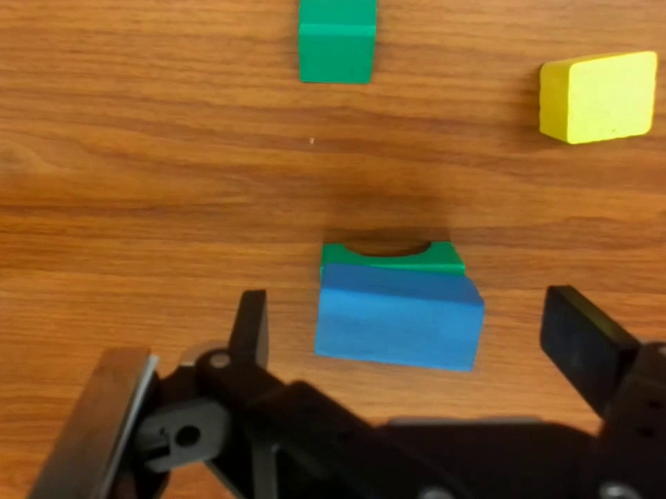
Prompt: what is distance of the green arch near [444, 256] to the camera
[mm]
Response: About 222 millimetres.

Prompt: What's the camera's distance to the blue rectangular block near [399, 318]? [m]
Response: Around 0.189 metres.

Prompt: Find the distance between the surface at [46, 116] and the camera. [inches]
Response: Depth: 9.1 inches.

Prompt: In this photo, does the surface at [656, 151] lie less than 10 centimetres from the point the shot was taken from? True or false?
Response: False

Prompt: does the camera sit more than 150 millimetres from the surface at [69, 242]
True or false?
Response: True

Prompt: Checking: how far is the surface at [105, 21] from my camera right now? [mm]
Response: Roughly 217 millimetres from the viewpoint.

